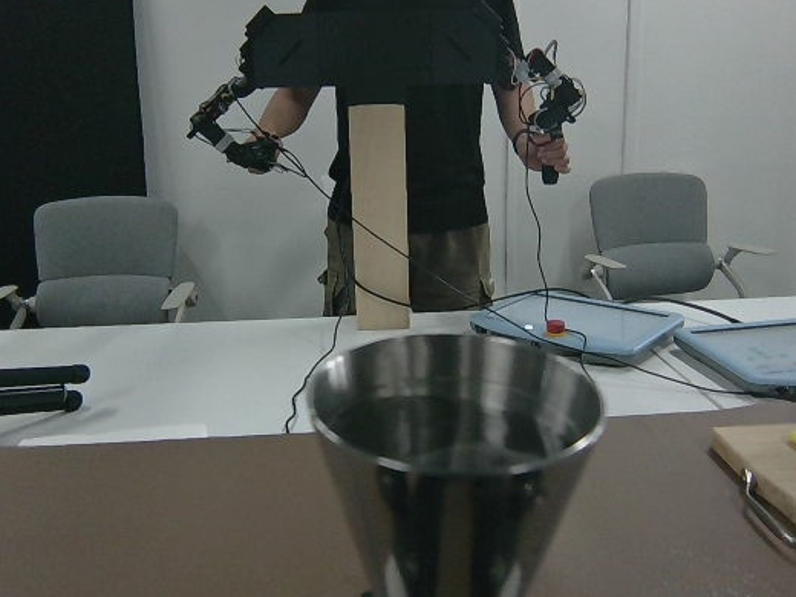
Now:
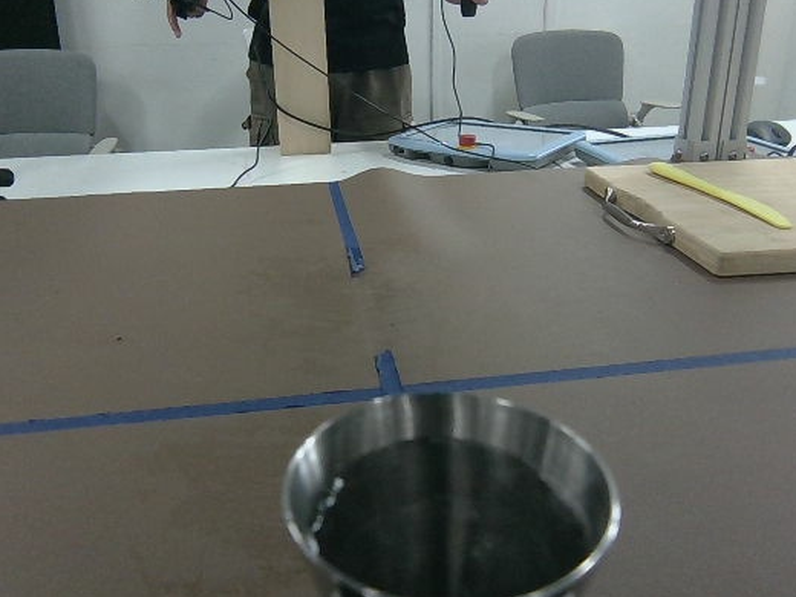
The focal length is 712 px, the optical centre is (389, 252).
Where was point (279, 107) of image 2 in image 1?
[358, 283]
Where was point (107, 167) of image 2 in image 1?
[181, 345]
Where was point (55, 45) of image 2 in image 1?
[142, 190]
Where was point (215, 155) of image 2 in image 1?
[290, 328]
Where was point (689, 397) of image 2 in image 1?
out of view
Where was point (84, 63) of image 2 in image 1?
[167, 210]
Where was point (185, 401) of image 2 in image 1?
out of view
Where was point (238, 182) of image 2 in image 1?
[314, 370]
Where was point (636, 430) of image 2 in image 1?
out of view
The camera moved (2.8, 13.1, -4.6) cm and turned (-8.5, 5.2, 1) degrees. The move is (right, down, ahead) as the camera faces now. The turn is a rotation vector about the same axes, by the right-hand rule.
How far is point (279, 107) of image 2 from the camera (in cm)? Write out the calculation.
In image 1: (358, 283)
Lens distortion: small
With the camera's turn undone = (358, 283) rotated by (8.5, -5.2, -1) degrees = (292, 178)
Parallax in y = 178 − 107 = 71 px
Pixels from centre = 178 − 252 = -74 px
Depth = (focal length × move down − pixels from centre × move ahead) / parallax = (712 × 13.1 − (-74) × (-4.6)) / 71 = (9327.2 − 340.4) / 71 = 8986.8 / 71 = 126.6 cm
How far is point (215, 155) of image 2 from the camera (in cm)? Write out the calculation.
In image 1: (290, 328)
Lens distortion: small
With the camera's turn undone = (290, 328) rotated by (8.5, -5.2, -1) degrees = (224, 225)
Parallax in y = 225 − 155 = 70 px
Pixels from centre = 225 − 252 = -27 px
Depth = (focal length × move down − pixels from centre × move ahead) / parallax = (712 × 13.1 − (-27) × (-4.6)) / 70 = (9327.2 − 124.2) / 70 = 9203 / 70 = 131.5 cm
